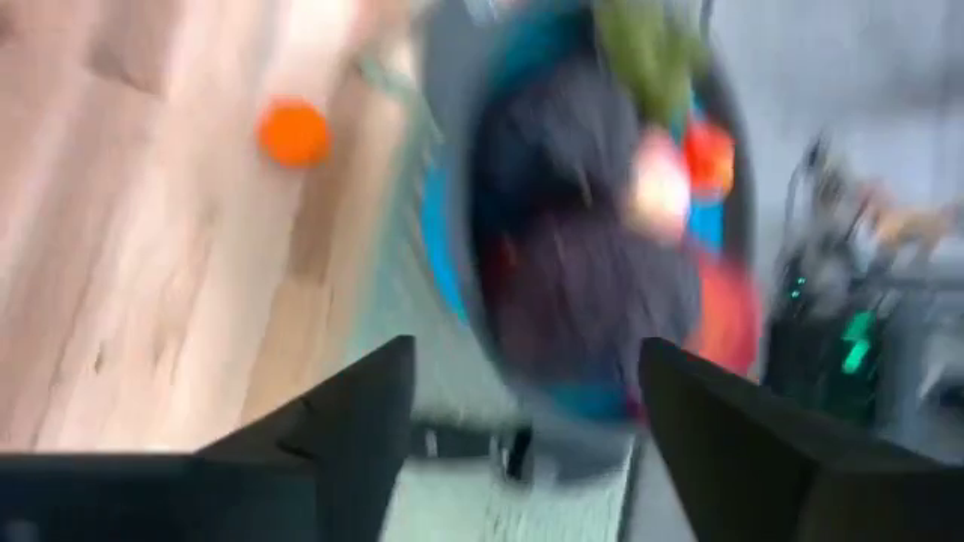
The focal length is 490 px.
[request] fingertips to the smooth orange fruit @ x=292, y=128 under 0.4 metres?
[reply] Yep
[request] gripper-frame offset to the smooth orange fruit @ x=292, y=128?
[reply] Left 0.132 metres / up 0.033 metres / forward 0.228 metres
